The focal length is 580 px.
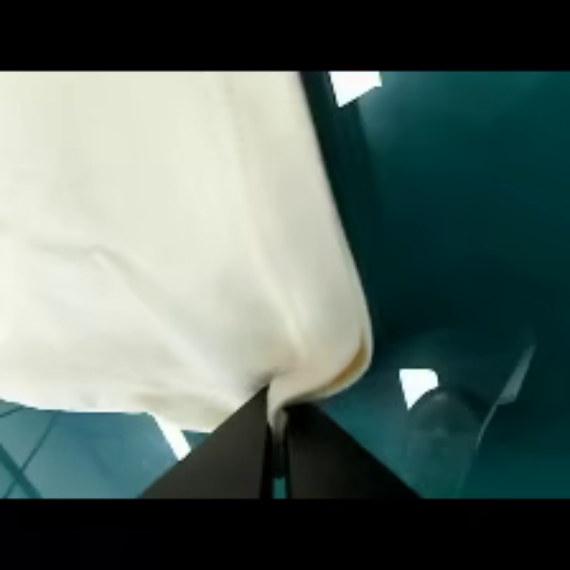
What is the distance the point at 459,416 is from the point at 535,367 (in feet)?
0.09

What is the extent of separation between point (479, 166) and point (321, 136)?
0.099 ft

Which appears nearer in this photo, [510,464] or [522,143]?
[522,143]

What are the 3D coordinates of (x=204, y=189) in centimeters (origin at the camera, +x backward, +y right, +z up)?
(-13.2, -1.0, 2.9)

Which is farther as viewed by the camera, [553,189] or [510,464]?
[510,464]

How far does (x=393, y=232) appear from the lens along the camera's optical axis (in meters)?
0.12

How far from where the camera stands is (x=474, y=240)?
4.63 inches

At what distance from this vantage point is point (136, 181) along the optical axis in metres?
0.14

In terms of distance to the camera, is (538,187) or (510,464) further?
(510,464)

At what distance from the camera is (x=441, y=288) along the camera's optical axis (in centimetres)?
12.8

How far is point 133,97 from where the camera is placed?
0.408ft

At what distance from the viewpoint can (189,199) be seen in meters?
0.14

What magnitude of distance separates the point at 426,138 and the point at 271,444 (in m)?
0.07

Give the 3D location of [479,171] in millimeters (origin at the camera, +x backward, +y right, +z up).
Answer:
(-109, 43, 27)

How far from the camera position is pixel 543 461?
5.92 inches

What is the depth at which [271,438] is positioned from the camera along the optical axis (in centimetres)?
13.2

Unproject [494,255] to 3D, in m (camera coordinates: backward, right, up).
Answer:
(-0.118, 0.050, 0.012)

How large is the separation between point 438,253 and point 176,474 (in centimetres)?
7.0

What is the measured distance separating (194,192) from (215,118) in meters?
0.02

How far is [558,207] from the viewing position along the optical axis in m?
0.11

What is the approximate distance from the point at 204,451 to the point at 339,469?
1.13 inches
